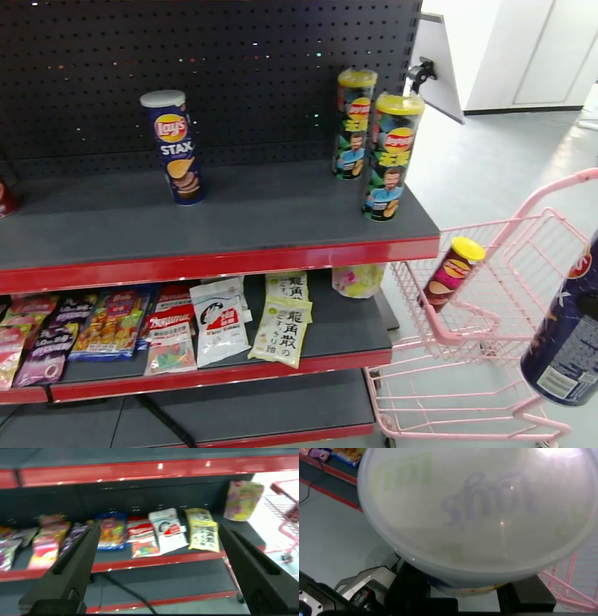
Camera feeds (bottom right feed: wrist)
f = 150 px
Operator: Give the depth of the surface at [378, 546] relative to the camera.
Robot: 117 centimetres
Operator: Give the depth of the surface at [312, 484] relative to the camera.
Robot: 126 centimetres
Operator: Give the depth of the surface at [338, 482] relative to the camera.
Robot: 124 centimetres
Operator: Give the depth of the surface at [324, 499] relative to the camera.
Robot: 128 centimetres
